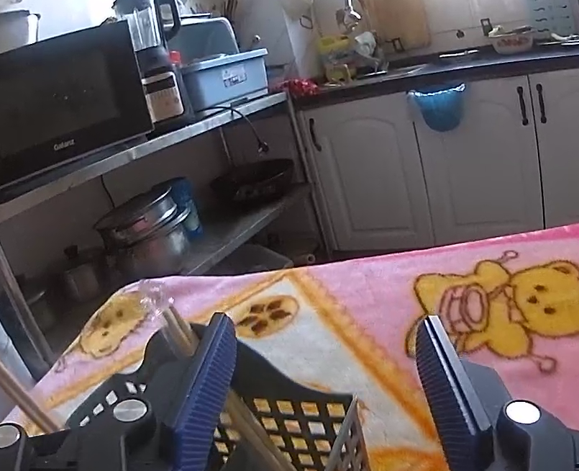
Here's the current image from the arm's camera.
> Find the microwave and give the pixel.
(55,103)
